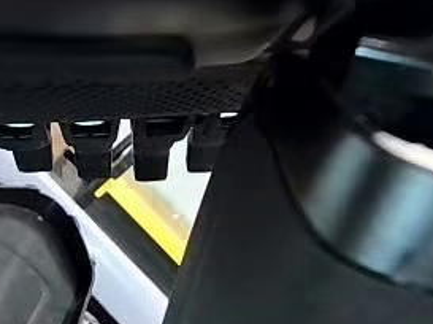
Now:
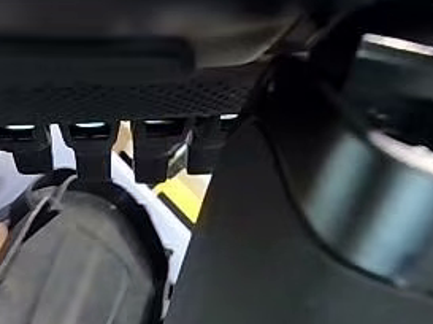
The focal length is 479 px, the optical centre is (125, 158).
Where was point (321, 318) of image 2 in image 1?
on the gripper
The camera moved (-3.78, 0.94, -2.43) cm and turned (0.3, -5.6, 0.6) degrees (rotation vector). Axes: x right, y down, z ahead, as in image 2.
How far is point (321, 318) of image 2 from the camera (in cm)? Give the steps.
Match in image 1: it moves with the camera, so can't triangulate
Estimated depth ≈ 6.1 cm
